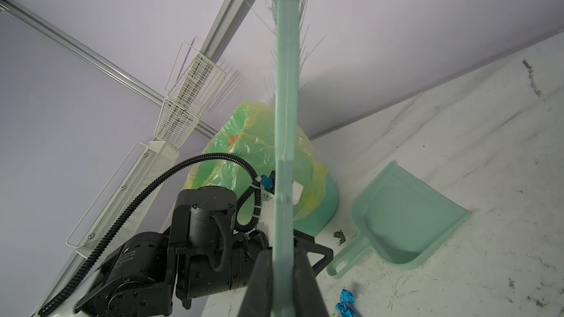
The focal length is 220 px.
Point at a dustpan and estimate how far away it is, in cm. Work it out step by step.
Location: (406, 219)
Edges: (355, 200), (421, 264)
Apparent size = √((421 - 355)² + (264 - 200)²) = 92 px
True size ≈ 14.7 cm
Distance = focal length × true size / apparent size = 220 × 14.7 / 92 = 35.2 cm
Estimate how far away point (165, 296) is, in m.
0.222
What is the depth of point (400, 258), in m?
0.323
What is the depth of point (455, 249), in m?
0.278
